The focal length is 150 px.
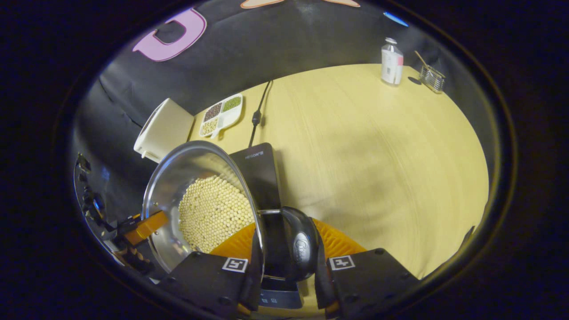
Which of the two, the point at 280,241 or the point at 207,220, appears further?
the point at 207,220

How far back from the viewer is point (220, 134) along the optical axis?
351mm

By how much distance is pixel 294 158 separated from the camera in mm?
265

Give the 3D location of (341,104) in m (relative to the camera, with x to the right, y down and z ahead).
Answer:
(0.129, -0.153, 0.286)

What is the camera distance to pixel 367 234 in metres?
0.168

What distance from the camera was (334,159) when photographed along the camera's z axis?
9.46 inches

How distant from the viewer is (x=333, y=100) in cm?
29.9

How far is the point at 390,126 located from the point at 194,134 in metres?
0.535

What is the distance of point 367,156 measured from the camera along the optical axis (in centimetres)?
22.3

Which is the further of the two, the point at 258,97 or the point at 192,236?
the point at 258,97

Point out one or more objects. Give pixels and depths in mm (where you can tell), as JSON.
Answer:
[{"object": "small bottle", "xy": [391, 62]}, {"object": "wire holder", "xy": [431, 79]}, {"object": "cooktop", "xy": [262, 173], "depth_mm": 204}, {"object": "pot", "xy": [178, 178], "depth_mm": 209}]

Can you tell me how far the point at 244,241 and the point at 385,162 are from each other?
0.814 feet

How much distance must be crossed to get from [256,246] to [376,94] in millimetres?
418

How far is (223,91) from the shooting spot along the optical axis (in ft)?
1.248

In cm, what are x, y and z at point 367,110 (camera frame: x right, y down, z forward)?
(18.3, -13.5, 26.1)

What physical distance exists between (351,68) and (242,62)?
1.169 feet

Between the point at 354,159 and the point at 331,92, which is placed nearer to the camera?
the point at 354,159

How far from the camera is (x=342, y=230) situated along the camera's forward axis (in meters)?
0.185
